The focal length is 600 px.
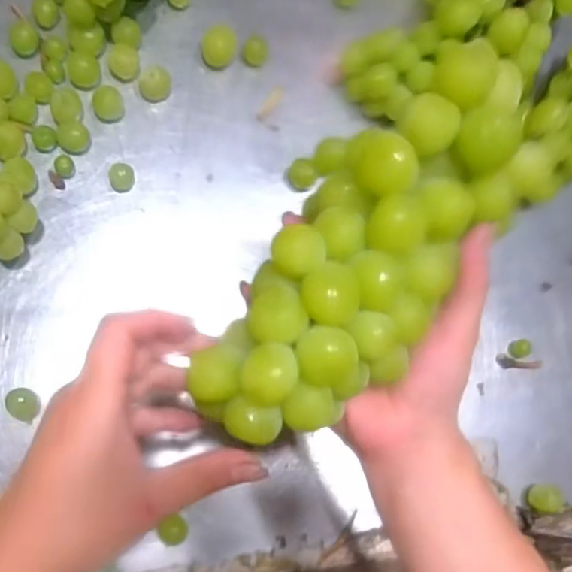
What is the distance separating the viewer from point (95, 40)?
0.489 metres

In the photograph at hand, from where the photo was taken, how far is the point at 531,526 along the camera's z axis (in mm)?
464

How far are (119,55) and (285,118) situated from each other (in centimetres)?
13.8

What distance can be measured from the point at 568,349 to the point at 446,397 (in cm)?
27.3

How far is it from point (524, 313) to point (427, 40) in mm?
232

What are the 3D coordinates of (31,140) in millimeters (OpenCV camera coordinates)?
(-200, -109, 474)

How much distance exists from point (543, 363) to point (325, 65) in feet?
1.012

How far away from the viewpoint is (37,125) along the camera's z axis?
47.2cm

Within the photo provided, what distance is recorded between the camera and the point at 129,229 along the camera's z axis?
47.9 centimetres

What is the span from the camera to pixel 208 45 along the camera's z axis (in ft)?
1.679

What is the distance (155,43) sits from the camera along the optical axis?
51.7 cm

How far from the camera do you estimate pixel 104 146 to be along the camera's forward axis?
0.486 m

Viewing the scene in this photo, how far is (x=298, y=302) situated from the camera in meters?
0.257

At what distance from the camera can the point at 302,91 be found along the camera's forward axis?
533 millimetres

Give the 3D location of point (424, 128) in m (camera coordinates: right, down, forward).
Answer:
(0.059, -0.066, 0.285)

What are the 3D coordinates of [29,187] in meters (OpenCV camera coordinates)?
(-0.200, -0.073, 0.466)

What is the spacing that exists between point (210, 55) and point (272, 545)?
392mm
